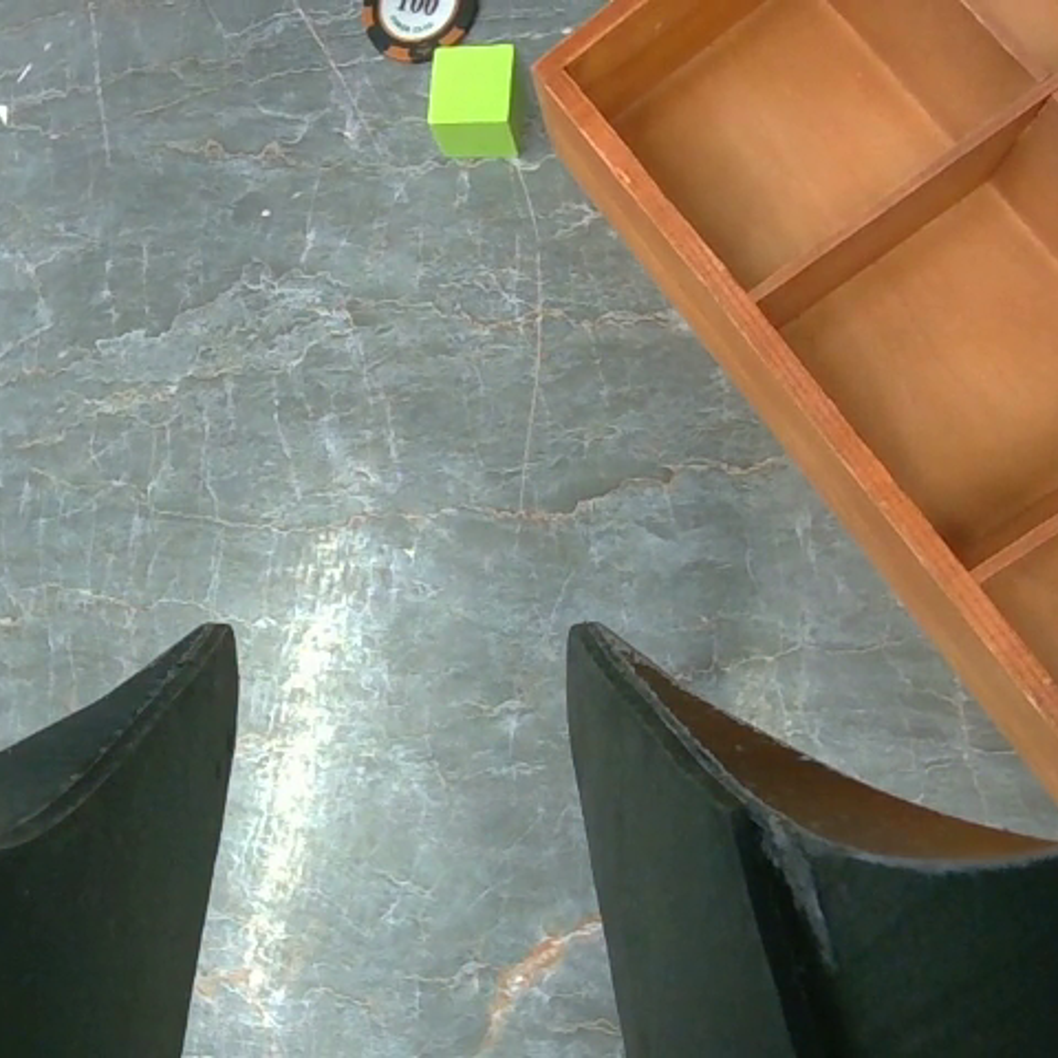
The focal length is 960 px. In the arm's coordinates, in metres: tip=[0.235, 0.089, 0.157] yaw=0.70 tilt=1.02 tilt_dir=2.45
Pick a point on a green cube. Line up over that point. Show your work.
Green cube: at (474, 100)
Going straight down, the gripper lands at: (536, 637)
Error right in the picture ~ -0.012 m
Error up in the picture ~ 0.161 m
Picture right, in the arm's axes = (cos(yaw), sin(yaw)) = (cos(0.70), sin(0.70)) = (0.765, 0.644)
Picture up, in the arm's axes = (-sin(yaw), cos(yaw)) = (-0.644, 0.765)
Move = error right * picture right + error up * picture up = -0.012 * (0.765, 0.644) + 0.161 * (-0.644, 0.765) = (-0.113, 0.115) m
Goal = tip + move = (0.235, 0.089) + (-0.113, 0.115) = (0.122, 0.204) m
Distance to move = sqrt((-0.113)**2 + 0.115**2) = 0.161 m
Already lined up (within 0.02 m)? 0.161 >= 0.02, so no
